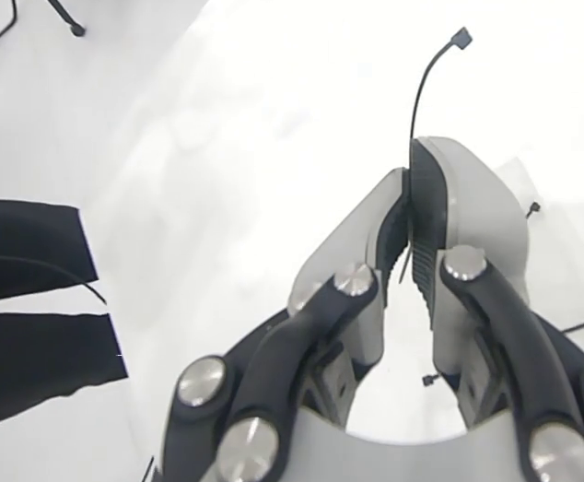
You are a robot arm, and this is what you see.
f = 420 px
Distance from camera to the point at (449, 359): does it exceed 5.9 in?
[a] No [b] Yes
a

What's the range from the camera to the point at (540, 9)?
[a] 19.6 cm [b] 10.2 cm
a

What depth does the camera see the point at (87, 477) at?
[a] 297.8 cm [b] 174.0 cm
b

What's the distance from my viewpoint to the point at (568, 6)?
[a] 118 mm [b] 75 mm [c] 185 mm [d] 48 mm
c

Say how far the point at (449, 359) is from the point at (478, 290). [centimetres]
2.2 cm.

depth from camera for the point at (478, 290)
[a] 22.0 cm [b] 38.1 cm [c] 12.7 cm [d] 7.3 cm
d

